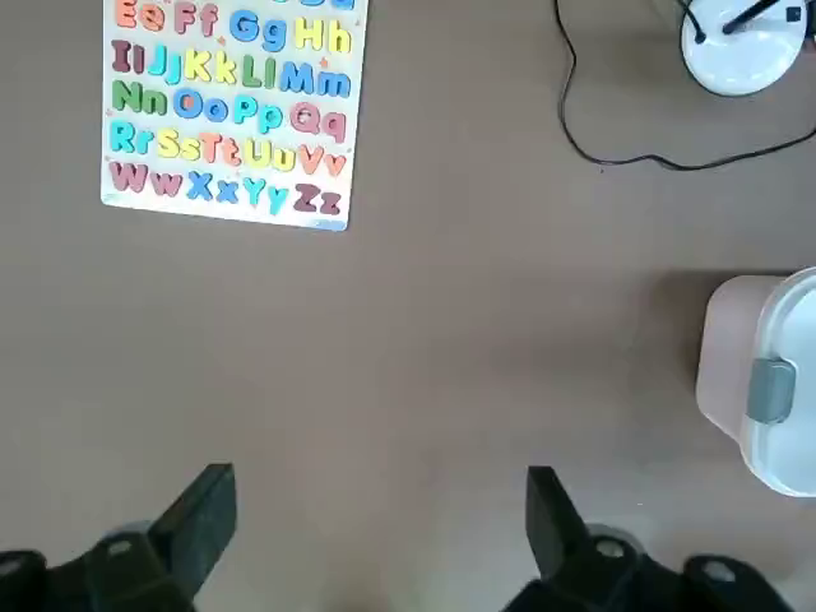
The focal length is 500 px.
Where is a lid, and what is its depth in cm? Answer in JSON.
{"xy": [778, 434], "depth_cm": 50.3}
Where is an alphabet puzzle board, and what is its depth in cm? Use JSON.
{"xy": [231, 107], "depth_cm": 57.8}
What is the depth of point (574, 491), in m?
0.676
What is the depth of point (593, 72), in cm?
58.0
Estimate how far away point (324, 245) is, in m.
0.611
